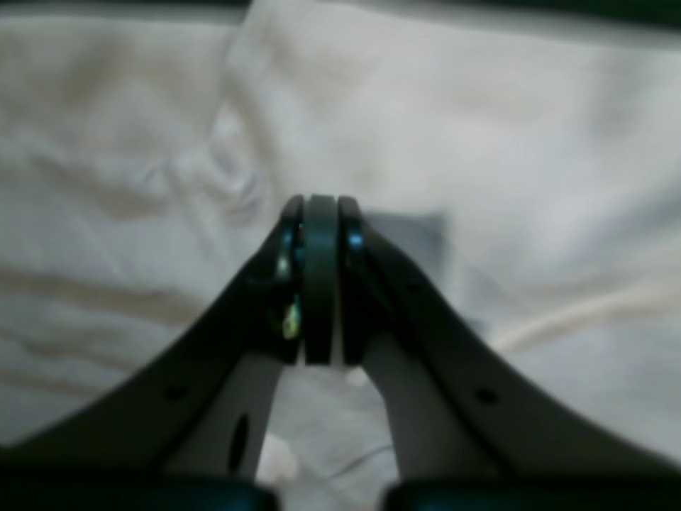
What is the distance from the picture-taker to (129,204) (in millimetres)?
149

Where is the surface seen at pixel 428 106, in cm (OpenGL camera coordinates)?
(2.8, 4.8, -12.7)

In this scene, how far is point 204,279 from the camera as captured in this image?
0.151 m

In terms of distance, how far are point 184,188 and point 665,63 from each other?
160 mm

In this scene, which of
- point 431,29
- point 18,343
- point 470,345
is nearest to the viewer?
point 470,345

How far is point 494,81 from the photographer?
0.401 ft

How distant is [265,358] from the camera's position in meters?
0.082

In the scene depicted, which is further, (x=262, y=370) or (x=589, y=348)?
(x=589, y=348)

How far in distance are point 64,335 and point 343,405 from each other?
12.7 centimetres

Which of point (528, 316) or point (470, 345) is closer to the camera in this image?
point (470, 345)

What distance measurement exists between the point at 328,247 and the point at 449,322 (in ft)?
0.110

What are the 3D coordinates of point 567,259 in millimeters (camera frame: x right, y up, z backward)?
(75, -1, -131)

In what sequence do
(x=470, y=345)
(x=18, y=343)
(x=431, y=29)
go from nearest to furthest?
(x=470, y=345)
(x=431, y=29)
(x=18, y=343)

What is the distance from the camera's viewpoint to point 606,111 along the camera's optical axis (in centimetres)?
12.0

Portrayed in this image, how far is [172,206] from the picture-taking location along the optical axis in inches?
5.80

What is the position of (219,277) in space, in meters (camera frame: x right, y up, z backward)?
(-0.047, -0.009, -0.150)

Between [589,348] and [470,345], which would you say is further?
[589,348]

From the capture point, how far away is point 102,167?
14.8 cm

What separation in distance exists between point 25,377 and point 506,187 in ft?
0.732

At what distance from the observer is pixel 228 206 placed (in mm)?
145

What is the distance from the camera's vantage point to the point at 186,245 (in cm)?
14.9
